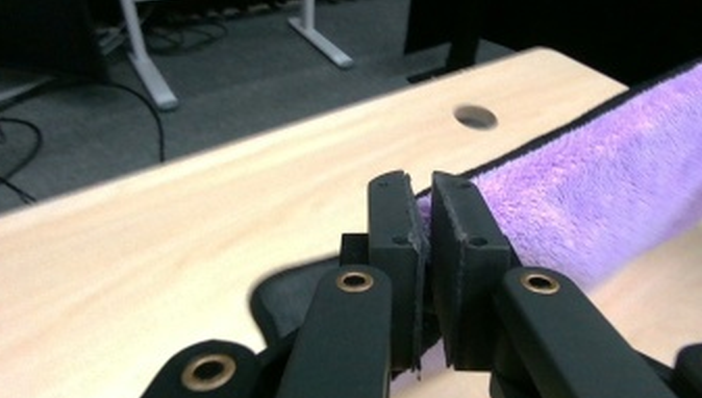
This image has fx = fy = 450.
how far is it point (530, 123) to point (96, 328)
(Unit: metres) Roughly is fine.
roughly 0.45 metres

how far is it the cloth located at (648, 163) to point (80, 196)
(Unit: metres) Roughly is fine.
roughly 0.40 metres

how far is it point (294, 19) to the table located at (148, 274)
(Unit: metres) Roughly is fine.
roughly 2.22 metres

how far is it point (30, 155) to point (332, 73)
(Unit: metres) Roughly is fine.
roughly 1.14 metres

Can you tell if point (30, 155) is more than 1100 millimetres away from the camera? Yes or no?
yes

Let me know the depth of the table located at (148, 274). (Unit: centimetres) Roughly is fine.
roughly 34 centimetres

